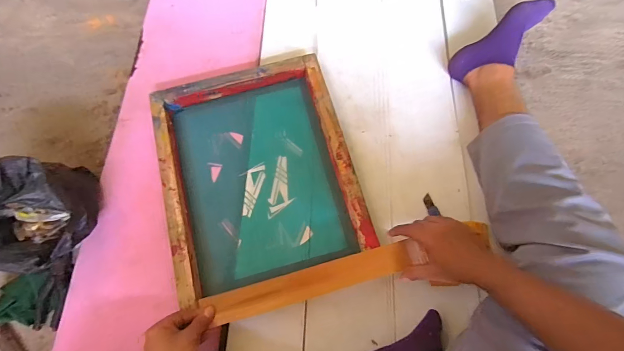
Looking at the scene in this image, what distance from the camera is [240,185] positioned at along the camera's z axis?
0.670 meters

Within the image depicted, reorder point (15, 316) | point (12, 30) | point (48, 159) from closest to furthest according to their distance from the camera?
point (15, 316) < point (48, 159) < point (12, 30)

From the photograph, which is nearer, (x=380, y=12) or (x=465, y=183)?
(x=465, y=183)

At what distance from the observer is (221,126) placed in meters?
0.702

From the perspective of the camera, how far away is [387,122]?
715 millimetres

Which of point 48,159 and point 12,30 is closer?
point 48,159

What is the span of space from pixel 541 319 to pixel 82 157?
83.3cm

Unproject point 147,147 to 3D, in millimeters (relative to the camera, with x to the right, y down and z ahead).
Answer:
(-326, -55, 675)

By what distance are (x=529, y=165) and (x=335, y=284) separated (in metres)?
0.386

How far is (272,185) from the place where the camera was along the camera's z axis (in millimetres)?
672

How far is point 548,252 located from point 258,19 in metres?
0.738

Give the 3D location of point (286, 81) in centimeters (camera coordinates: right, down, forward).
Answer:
(-5.3, -19.8, 71.5)

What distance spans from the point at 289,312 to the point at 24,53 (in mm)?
804

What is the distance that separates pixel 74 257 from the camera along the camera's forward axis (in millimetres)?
618

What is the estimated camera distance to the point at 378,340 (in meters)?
0.590

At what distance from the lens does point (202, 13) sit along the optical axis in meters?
0.796

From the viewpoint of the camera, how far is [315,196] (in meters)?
0.662

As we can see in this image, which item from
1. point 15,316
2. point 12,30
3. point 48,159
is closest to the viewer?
point 15,316

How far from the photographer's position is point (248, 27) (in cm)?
78.9

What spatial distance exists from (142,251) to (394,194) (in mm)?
481

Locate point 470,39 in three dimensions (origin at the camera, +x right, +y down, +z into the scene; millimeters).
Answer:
(358, -307, 770)

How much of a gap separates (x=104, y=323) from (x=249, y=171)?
1.166 ft
